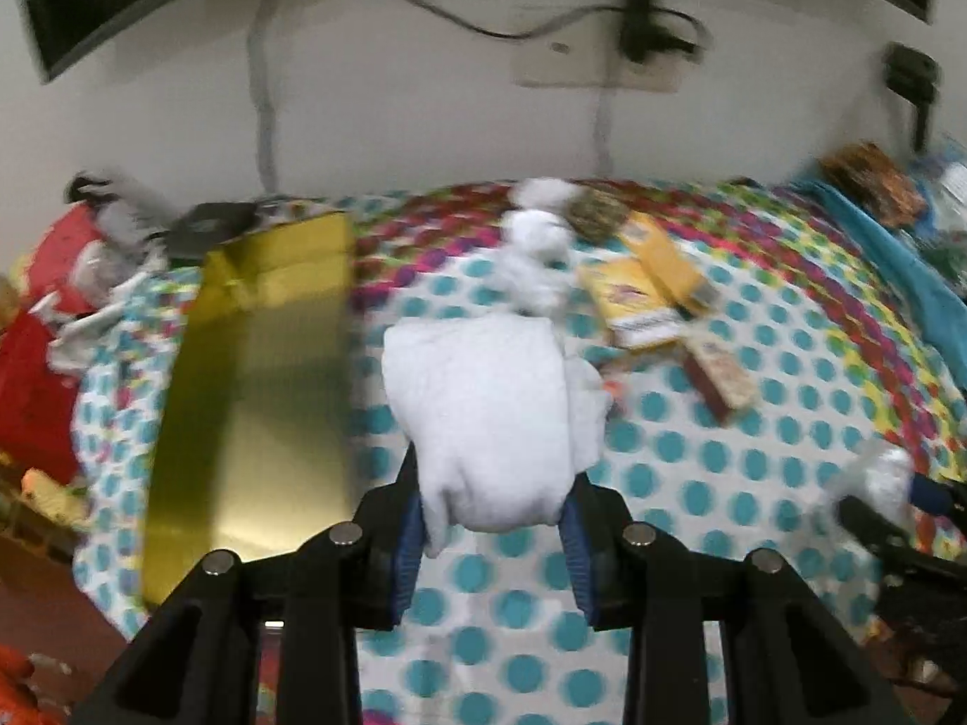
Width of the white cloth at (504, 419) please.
5 cm
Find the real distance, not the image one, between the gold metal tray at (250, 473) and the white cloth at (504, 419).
25 cm
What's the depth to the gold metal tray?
26 cm
